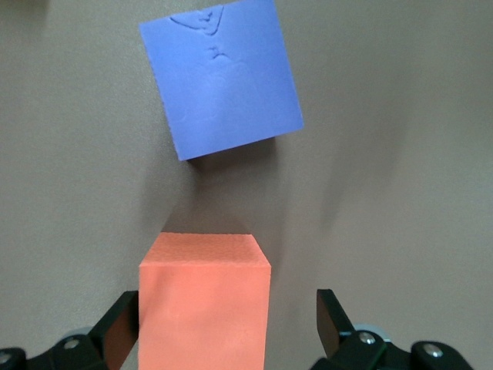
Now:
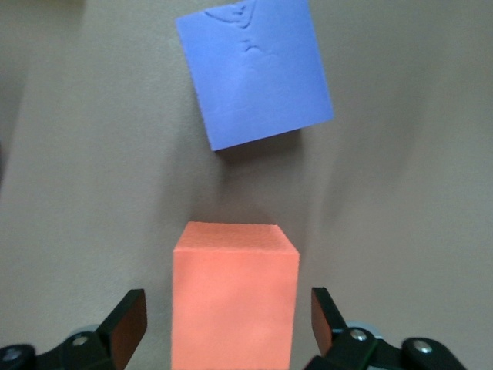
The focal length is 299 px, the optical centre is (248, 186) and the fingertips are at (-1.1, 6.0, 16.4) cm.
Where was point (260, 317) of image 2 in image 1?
[232, 331]
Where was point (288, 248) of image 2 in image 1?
[260, 260]
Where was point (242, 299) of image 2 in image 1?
[213, 313]
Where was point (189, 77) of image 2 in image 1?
[155, 84]
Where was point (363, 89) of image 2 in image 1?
[337, 97]
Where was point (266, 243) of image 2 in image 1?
[238, 254]
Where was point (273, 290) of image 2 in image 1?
[244, 303]
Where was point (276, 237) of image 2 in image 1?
[249, 248]
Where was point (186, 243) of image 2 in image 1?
[154, 256]
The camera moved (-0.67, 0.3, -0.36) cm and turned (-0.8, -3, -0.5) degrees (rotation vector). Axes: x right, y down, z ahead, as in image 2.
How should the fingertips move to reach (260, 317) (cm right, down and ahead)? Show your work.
In image 1: (232, 331)
Lens distortion: small
Without the rotation = (232, 331) rotated by (0.8, 3, 0.5) degrees = (246, 326)
Parallax in x = 246 - 260 = -14 px
Pixels from centre = 246 - 248 = -2 px
Depth = (focal length × move right - pixels from centre × move ahead) / parallax = (299 × (-0.67) - (-2) × (-0.36)) / (-14) = (-200.33 - 0.72) / (-14) = -201.05 / (-14) = 14.4 cm
Right of the camera = (x - centre x) × depth / focal length = (260 - 248) × 14.4 / 299 = 0.6 cm
Down from the camera = (y - centre y) × depth / focal length = (317 - 186) × 14.4 / 299 = 6.3 cm
From the fingertips = (right, down, depth) - fingertips = (0.6, 6.3, 14.4) - (-1.1, 6.0, 16.4) = (1.7, 0.3, -2.0) cm
Would closing now pinch that exact spot? yes
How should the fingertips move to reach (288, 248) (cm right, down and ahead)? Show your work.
In image 1: (260, 260)
Lens distortion: small
Without the rotation = (260, 260) rotated by (0.8, 3, 0.5) degrees = (275, 256)
Parallax in x = 275 - 288 = -13 px
Pixels from centre = 275 - 248 = 27 px
Depth = (focal length × move right - pixels from centre × move ahead) / parallax = (299 × (-0.67) - 27 × (-0.36)) / (-13) = (-200.33 - (-9.72)) / (-13) = -190.61 / (-13) = 14.7 cm
Right of the camera = (x - centre x) × depth / focal length = (288 - 248) × 14.7 / 299 = 2.0 cm
Down from the camera = (y - centre y) × depth / focal length = (248 - 186) × 14.7 / 299 = 3.0 cm
From the fingertips = (right, down, depth) - fingertips = (2.0, 3.0, 14.7) - (-1.1, 6.0, 16.4) = (3.1, -3.0, -1.7) cm
Would closing now pinch that exact spot? no
